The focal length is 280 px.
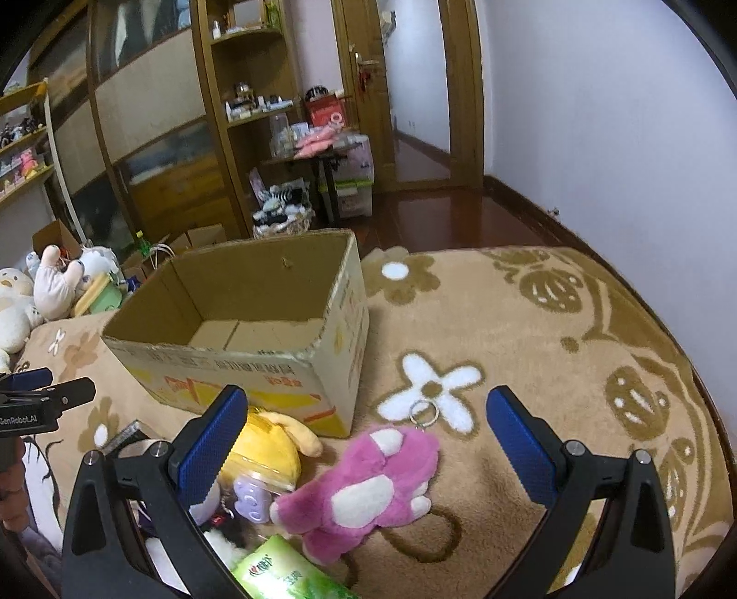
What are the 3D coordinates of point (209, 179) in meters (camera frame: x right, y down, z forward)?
(-0.765, -0.614, 1.128)

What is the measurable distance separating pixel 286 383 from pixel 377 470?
78 millimetres

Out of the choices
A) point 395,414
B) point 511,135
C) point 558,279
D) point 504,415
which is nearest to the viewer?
point 504,415

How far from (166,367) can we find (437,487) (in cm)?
23.0

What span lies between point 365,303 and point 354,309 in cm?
5.3

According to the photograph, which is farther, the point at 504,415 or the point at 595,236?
the point at 595,236

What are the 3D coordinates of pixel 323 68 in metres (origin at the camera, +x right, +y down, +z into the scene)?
(-0.262, -1.406, 1.231)

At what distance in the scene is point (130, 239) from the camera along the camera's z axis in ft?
4.033

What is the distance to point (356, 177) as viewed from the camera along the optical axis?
136.9cm

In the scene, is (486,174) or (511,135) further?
(486,174)

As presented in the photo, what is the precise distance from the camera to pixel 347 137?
3.578 feet

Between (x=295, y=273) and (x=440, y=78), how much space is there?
187.0 cm

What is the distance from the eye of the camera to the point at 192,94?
794 millimetres

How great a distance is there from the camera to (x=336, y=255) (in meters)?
0.267

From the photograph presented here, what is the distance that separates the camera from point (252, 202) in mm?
1245

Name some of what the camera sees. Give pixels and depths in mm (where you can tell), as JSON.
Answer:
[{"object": "yellow plush", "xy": [272, 449], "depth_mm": 168}, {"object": "green tissue pack", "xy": [286, 576]}, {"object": "empty open cardboard box", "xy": [240, 373], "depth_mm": 167}, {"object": "small purple toy", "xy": [251, 500], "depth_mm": 154}, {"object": "pink furry paw plush", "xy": [364, 489], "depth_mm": 145}]

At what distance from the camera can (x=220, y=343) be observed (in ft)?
1.055

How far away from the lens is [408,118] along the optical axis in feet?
5.113
